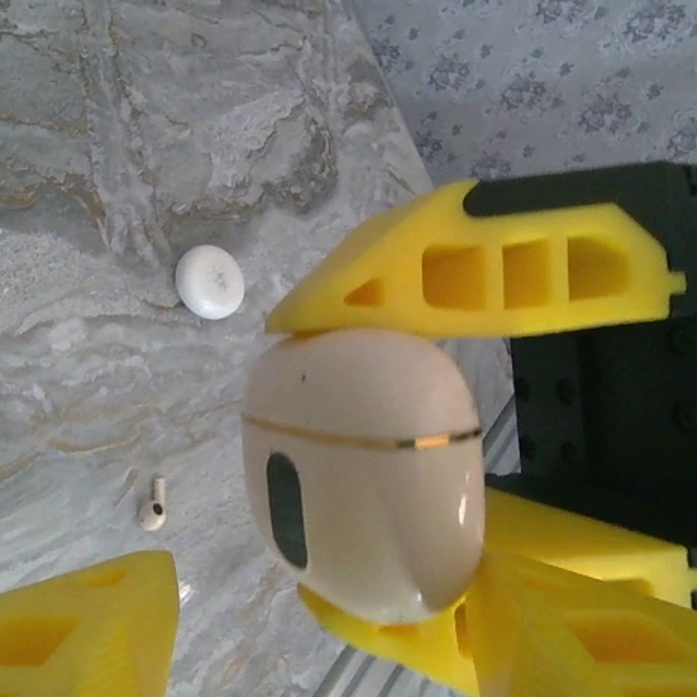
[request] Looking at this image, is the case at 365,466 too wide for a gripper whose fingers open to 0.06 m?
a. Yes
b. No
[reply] b.
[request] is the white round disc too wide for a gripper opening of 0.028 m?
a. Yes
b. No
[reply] a.
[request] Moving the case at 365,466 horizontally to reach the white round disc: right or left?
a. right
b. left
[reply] b.
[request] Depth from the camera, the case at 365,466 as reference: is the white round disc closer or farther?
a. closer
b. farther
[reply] b.
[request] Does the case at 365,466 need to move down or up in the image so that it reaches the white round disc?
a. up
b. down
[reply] a.
